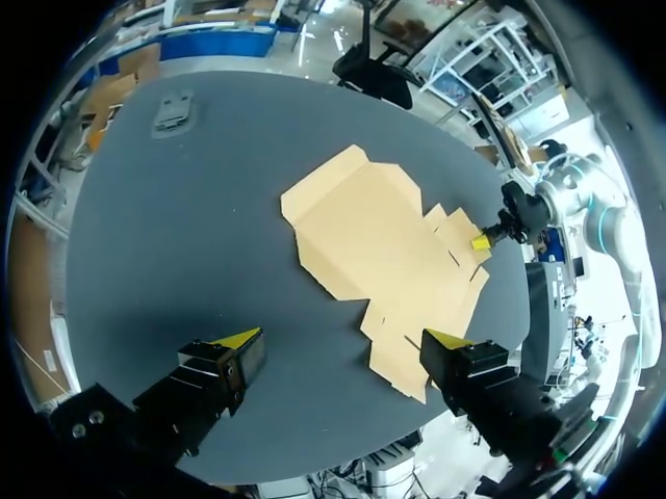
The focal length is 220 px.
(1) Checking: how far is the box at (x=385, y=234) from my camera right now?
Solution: I'd estimate 33.2 centimetres.
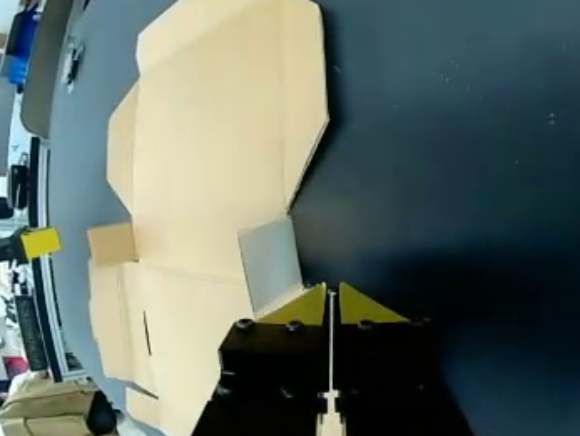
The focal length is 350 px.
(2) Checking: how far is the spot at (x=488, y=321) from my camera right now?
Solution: I'd estimate 11.9 centimetres.
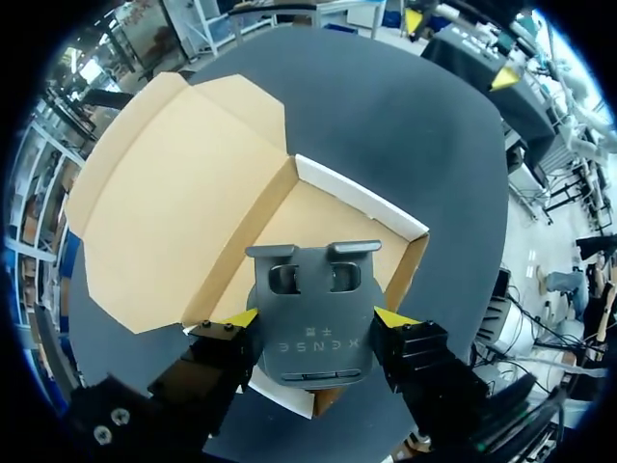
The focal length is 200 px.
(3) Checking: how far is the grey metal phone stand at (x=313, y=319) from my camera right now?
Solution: I'd estimate 10.3 centimetres.
